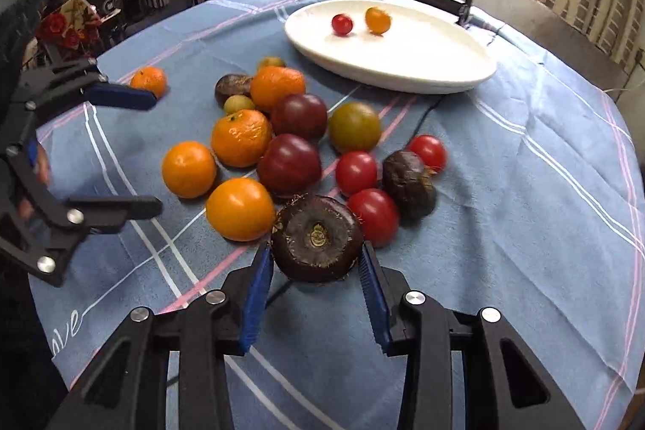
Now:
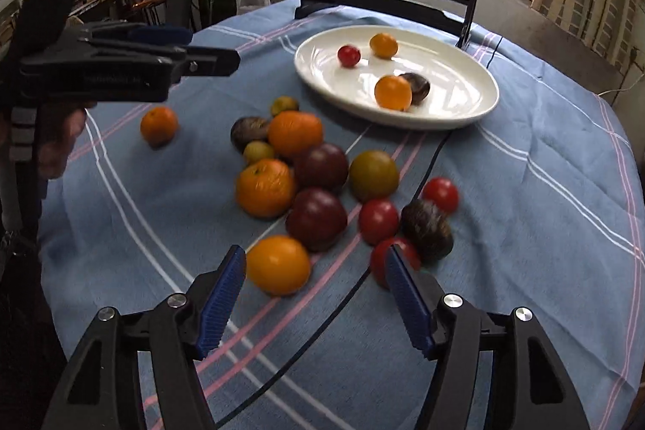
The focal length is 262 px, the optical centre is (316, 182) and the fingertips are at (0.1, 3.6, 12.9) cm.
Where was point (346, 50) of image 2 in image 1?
[339, 19]
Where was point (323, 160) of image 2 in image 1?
[301, 109]
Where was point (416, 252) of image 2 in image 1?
[395, 208]
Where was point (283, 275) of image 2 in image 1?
[246, 220]
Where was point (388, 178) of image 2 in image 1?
[370, 131]
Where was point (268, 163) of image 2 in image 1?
[245, 112]
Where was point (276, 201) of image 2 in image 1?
[249, 147]
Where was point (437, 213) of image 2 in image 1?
[419, 165]
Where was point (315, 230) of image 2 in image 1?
[286, 176]
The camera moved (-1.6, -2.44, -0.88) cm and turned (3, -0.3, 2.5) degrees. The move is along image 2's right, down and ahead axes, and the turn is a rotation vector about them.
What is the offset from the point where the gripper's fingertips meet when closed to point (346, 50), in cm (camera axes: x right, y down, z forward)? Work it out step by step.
Same point in image 1: (339, 19)
Lens distortion: too large to triangulate
Depth by eye ≈ 30.0 cm
Right of the camera ≈ 3.8 cm
Down from the camera ≈ -16.6 cm
From the fingertips = (right, down, depth) - fingertips = (3.8, -16.6, 30.0) - (0.1, 3.6, 12.9) = (3.7, -20.2, 17.1) cm
Between the fingers? no
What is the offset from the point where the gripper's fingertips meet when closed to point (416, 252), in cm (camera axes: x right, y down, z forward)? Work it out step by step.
Same point in image 1: (395, 208)
Lens distortion: too large to triangulate
Depth by eye ≈ 14.6 cm
Right of the camera ≈ 6.0 cm
Down from the camera ≈ 4.2 cm
From the fingertips = (right, down, depth) - fingertips = (6.0, 4.2, 14.6) - (0.1, 3.6, 12.9) = (5.9, 0.6, 1.7) cm
Between the fingers? no
